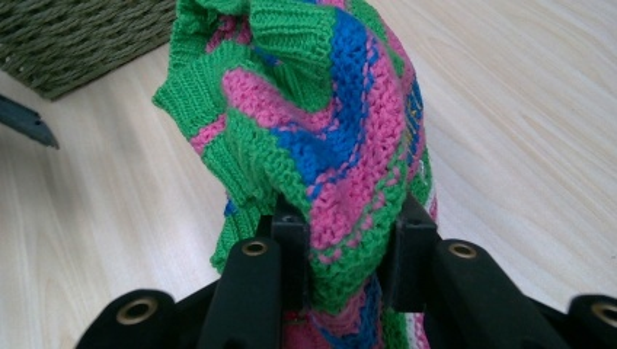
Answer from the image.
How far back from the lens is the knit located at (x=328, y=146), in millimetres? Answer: 85 millimetres
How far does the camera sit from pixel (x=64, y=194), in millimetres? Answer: 255 millimetres
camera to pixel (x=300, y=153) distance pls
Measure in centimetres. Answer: 8.0 centimetres
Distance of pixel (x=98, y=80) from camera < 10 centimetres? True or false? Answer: false
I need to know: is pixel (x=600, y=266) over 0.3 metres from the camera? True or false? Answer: false
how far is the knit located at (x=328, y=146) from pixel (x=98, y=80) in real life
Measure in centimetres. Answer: 30.8 centimetres
